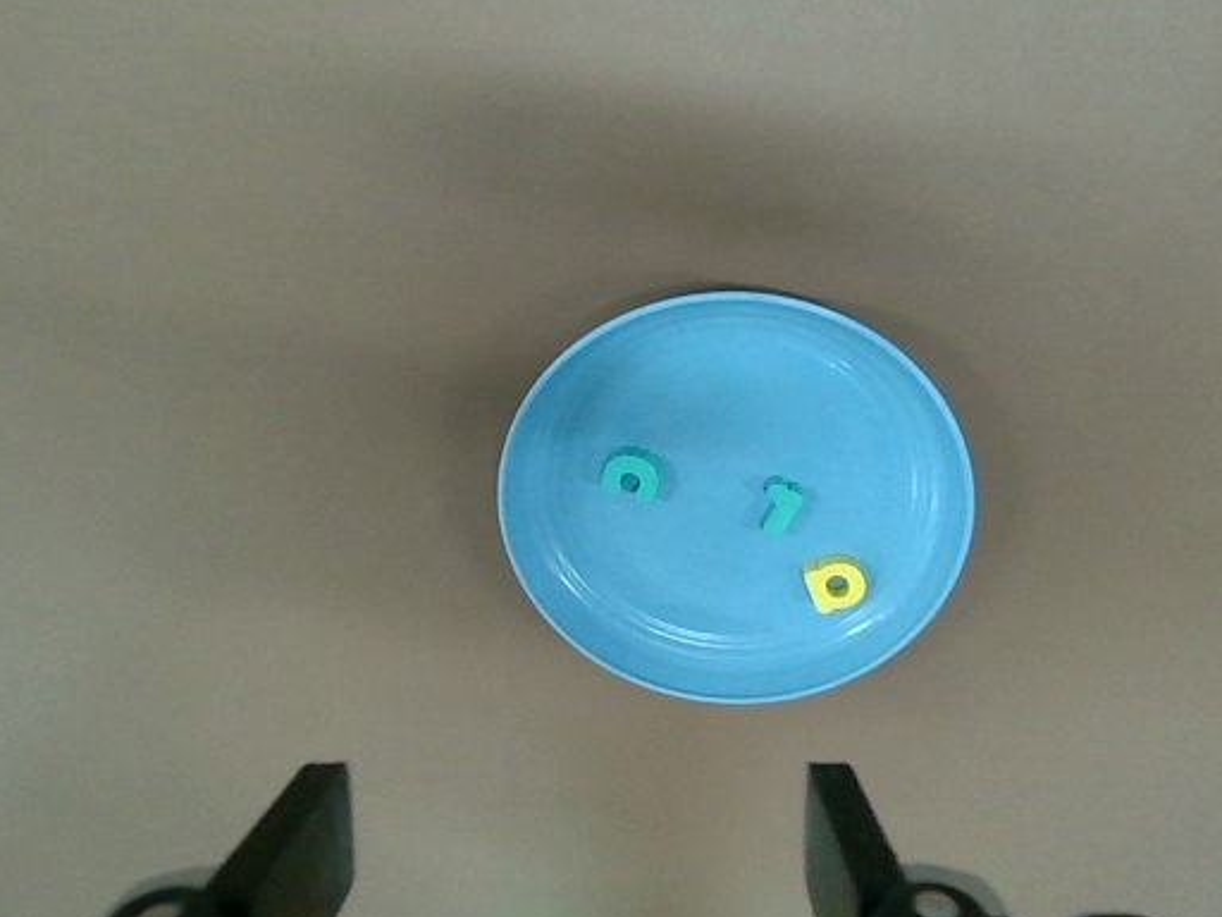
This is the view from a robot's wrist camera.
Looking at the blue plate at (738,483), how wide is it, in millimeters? Around 195 millimeters across.
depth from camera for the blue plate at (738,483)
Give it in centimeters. Somewhere near 40.2 centimeters.
